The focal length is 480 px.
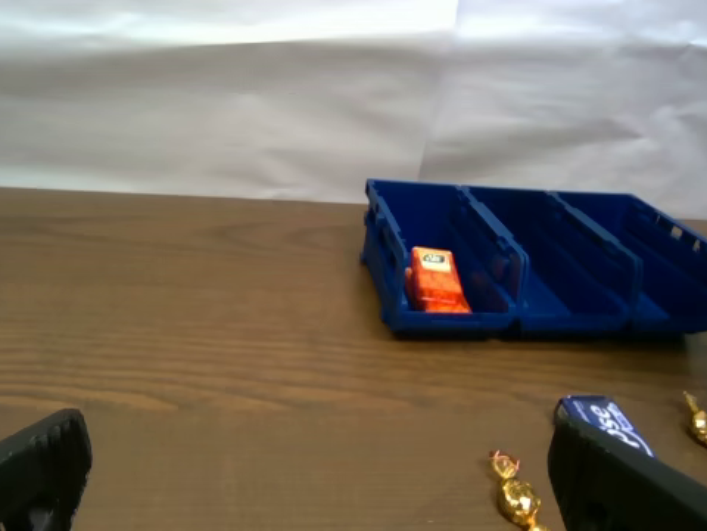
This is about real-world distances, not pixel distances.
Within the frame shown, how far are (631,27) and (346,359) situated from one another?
0.512 m

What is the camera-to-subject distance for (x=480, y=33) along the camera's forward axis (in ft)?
1.795

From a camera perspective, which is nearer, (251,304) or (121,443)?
(121,443)

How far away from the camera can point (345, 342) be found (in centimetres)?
39.1

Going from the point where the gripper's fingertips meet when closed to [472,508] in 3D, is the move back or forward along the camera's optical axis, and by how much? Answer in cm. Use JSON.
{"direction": "forward", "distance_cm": 18.3}

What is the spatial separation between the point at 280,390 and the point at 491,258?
0.211m

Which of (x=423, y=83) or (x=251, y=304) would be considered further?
(x=423, y=83)

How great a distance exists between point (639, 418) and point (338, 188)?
15.94 inches

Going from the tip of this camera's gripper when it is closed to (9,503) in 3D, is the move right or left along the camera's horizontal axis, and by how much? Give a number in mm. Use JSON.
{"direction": "left", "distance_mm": 48}

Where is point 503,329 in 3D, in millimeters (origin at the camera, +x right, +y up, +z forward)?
(122, -53, 404)

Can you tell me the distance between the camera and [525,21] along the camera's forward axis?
54.9 centimetres

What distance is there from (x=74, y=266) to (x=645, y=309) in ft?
1.808

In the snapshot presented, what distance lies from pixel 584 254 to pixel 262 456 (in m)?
0.342

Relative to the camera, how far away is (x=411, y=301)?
404 mm

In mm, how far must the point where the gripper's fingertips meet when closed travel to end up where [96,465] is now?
230

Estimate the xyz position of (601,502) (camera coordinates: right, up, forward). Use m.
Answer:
(0.038, -0.037, 0.078)

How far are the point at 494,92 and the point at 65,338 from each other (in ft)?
1.726

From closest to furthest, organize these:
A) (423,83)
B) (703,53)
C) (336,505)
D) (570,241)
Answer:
(336,505), (570,241), (423,83), (703,53)

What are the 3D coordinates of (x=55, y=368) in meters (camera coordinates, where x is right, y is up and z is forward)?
(-0.211, -0.073, 0.319)

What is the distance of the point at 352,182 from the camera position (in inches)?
24.50

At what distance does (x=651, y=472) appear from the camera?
7.4 centimetres

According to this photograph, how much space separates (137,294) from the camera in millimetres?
406

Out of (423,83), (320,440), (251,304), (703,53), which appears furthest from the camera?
(703,53)

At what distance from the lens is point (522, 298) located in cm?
39.1

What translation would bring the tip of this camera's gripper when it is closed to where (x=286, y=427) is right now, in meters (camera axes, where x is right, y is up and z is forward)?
(-0.035, -0.069, 0.211)

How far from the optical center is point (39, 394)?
0.296 meters

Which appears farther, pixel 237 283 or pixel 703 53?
pixel 703 53
